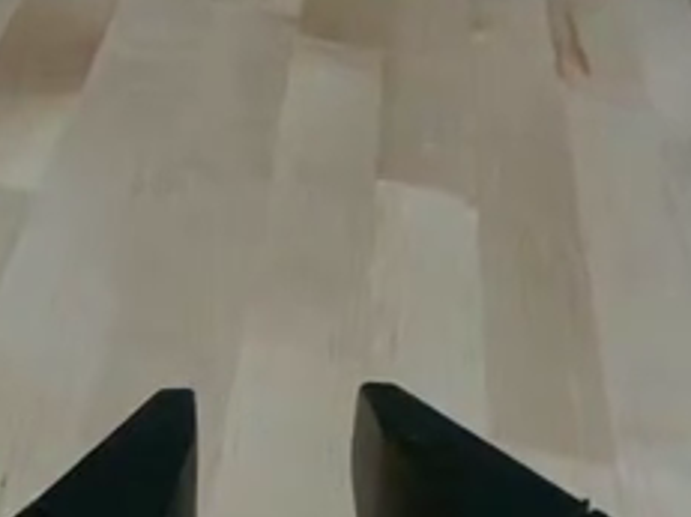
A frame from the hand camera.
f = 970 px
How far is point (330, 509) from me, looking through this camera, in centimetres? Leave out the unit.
32.7

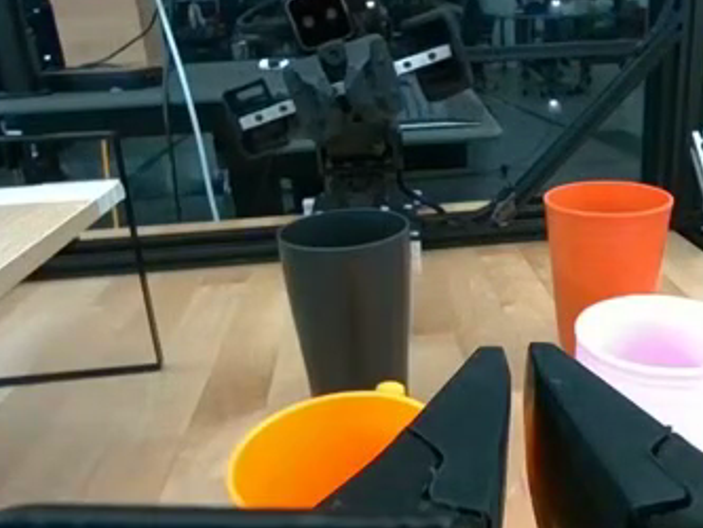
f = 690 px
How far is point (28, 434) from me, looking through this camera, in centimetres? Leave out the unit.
48.2

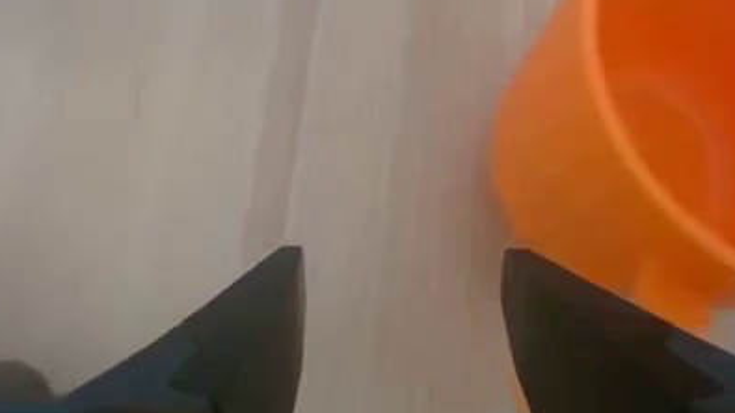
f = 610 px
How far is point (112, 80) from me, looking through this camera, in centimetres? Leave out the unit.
34.1

